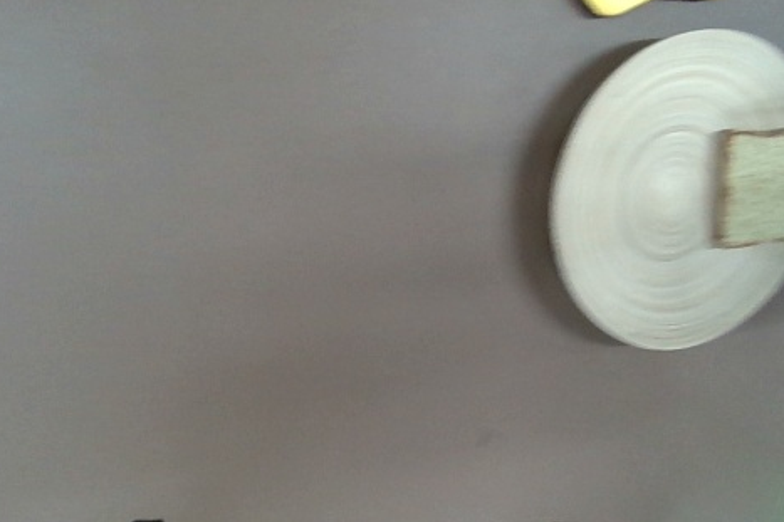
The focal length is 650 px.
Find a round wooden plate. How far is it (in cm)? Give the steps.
Location: (642, 267)
Endpoints: (660, 348), (702, 30)
Apparent size = √((702 − 660)² + (348 − 30)²) = 321 px
Actual size ≈ 29.5 cm
Distance = focal length × actual size ÷ apparent size = 650 × 29.5 ÷ 321 = 59.7 cm
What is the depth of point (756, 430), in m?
0.789
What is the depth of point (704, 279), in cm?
66.5
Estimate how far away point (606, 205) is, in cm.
61.6
